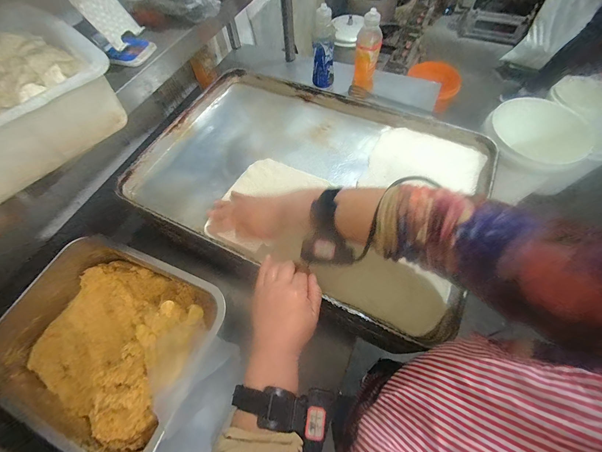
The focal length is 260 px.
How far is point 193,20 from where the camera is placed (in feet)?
1.743

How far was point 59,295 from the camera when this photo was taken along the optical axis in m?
0.508

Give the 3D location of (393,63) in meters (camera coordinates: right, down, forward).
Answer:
(0.599, -1.045, 1.687)

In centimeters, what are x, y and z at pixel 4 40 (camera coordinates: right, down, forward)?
(-50.8, -31.8, 44.9)

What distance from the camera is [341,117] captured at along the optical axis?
0.550 m

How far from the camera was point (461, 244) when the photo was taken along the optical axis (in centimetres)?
25.0

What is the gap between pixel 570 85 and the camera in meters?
1.451

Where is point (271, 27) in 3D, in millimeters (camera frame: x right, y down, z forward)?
(-135, -894, 1177)

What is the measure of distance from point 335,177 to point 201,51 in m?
0.603

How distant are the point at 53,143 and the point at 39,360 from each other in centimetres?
38.4

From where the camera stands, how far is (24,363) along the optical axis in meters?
0.450

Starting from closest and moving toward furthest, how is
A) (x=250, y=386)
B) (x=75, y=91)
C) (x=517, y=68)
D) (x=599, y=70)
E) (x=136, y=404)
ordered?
(x=250, y=386) < (x=75, y=91) < (x=136, y=404) < (x=599, y=70) < (x=517, y=68)

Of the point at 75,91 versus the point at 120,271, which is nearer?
the point at 75,91

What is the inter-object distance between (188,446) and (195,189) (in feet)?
1.510

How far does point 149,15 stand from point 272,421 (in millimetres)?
713

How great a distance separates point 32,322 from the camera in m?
0.474

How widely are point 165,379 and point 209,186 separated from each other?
0.313m

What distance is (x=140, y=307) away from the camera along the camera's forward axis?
513mm

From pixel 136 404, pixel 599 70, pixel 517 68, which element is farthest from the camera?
pixel 517 68

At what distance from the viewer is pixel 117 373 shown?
0.403 meters

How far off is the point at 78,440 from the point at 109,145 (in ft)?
2.442

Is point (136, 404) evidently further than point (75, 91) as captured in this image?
Yes

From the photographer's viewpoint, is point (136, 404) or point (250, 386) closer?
point (250, 386)
